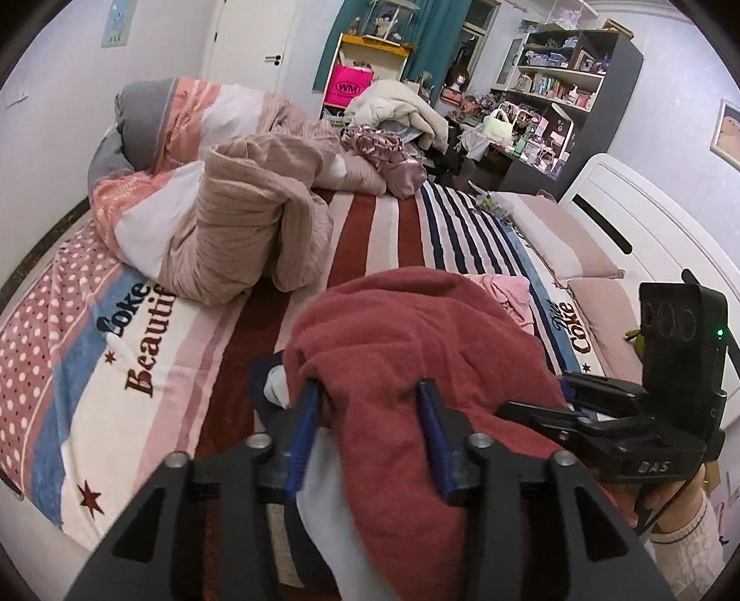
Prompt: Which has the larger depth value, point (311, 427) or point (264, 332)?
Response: point (264, 332)

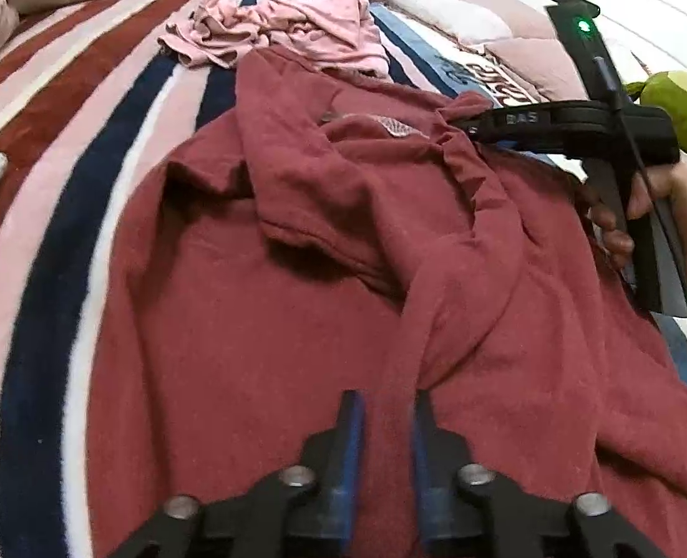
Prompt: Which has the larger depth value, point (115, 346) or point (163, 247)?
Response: point (163, 247)

